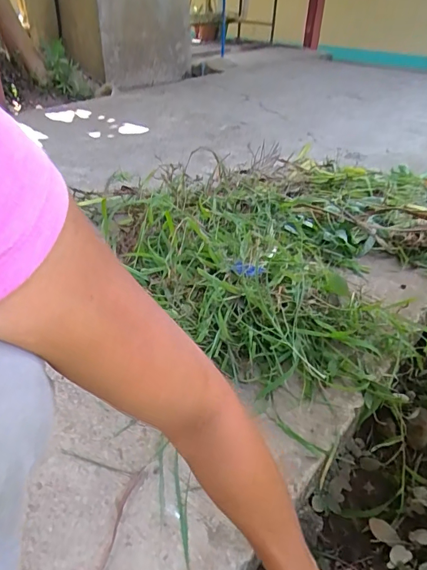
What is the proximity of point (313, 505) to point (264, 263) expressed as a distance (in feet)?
1.329

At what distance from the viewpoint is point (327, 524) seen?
0.616 meters

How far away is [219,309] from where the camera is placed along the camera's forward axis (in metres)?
0.681

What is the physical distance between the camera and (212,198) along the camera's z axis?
981 mm

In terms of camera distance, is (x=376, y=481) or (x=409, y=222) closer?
(x=376, y=481)

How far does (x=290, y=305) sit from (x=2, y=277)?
55.7 centimetres

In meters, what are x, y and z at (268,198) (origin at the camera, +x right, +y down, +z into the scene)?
(0.135, -0.211, 1.000)

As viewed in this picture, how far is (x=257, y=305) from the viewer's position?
0.669 metres

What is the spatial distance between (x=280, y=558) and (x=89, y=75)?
2700 mm

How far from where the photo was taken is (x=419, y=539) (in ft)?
1.913

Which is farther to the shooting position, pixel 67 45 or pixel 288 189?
pixel 67 45

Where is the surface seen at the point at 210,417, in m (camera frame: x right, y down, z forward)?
(-0.002, 0.100, 0.306)

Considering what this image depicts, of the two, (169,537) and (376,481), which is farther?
(376,481)

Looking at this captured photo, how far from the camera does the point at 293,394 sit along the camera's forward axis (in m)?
0.646

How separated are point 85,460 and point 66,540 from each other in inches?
3.97

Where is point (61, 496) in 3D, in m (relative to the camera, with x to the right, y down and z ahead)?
(-0.191, 0.265, 0.513)

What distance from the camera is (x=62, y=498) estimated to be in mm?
511

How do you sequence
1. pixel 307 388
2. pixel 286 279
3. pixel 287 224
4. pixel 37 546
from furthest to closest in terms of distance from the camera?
pixel 287 224
pixel 286 279
pixel 307 388
pixel 37 546

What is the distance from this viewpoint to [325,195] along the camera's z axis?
3.712 ft

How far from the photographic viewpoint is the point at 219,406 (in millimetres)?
310

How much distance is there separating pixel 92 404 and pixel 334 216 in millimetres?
755

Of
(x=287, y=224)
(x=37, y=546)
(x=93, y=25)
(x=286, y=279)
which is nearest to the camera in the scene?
(x=37, y=546)

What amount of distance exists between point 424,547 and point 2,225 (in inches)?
26.89
